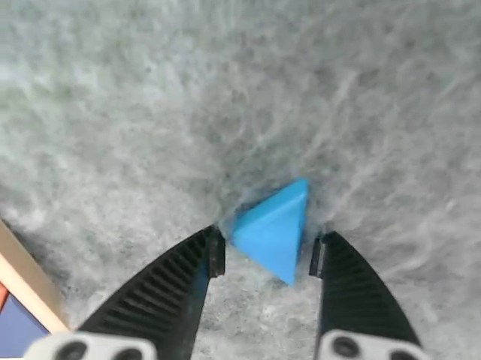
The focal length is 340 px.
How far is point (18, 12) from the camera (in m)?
0.077
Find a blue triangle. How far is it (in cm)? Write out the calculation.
Position in the image: (272, 226)
Opposite edges: (235, 220), (303, 232)
Size in pixels = √((303 - 235)² + (232 - 220)²) = 69 px
Real size ≈ 2.2 cm
Depth = focal length · real size / size in pixels = 340 · 2.2 / 69 = 10.8 cm
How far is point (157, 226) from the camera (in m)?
0.116
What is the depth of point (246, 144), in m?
0.095
